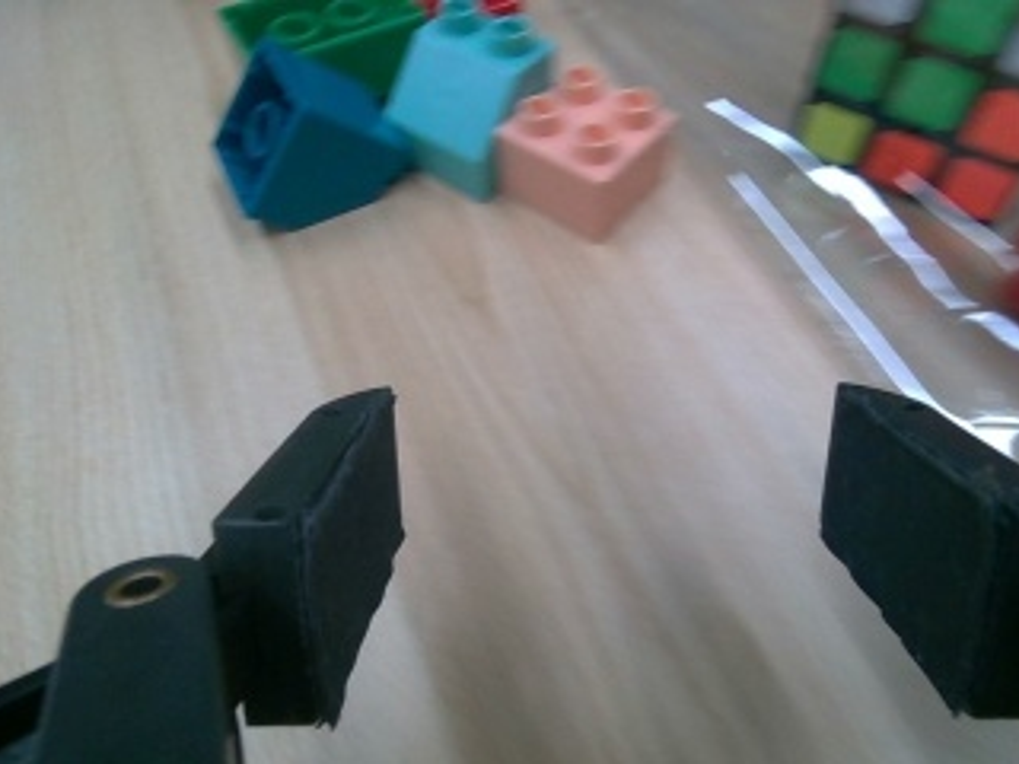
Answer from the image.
If I put my fingers on the left side of the light blue brick at <469, 87>, from the camera's view, are they between the light blue brick at <469, 87> and the dark blue brick at <300, 144>? Answer: Yes.
Starting at the dark blue brick at <300, 144> in the picture, which direction, right or left, leads horizontally to the light blue brick at <469, 87>? Answer: Right.
